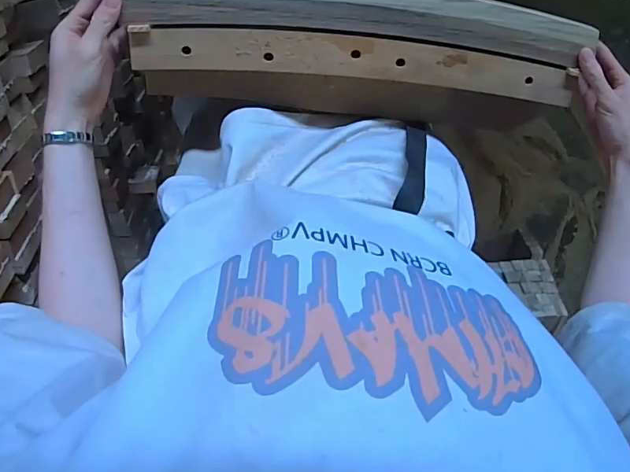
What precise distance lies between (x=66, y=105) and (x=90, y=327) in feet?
0.642

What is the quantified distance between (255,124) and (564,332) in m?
0.358

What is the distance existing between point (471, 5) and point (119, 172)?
51.7 cm

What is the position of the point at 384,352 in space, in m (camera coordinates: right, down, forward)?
(0.034, 0.056, 0.229)

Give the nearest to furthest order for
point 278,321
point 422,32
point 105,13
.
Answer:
point 278,321 < point 105,13 < point 422,32

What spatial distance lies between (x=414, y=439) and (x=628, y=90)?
44.1cm

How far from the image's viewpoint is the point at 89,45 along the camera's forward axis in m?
0.362

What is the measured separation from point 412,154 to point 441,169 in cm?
4.0

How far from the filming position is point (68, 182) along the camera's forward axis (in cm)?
37.9

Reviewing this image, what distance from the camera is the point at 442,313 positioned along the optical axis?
26.2cm

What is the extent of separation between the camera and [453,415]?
21.0 cm

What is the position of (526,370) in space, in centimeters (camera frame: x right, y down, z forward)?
(11.8, 7.3, 24.2)

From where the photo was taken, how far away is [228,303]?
0.847 ft

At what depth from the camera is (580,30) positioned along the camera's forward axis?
0.399m

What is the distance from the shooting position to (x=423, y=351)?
23.5 cm

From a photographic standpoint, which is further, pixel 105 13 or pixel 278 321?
pixel 105 13

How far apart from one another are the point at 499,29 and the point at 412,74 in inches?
3.83

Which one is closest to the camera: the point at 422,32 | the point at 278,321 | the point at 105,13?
the point at 278,321

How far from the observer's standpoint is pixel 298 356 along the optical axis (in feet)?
0.723

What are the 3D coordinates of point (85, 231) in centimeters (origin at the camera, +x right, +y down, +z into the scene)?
(-19.7, -0.4, 38.5)

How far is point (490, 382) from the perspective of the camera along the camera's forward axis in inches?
9.06
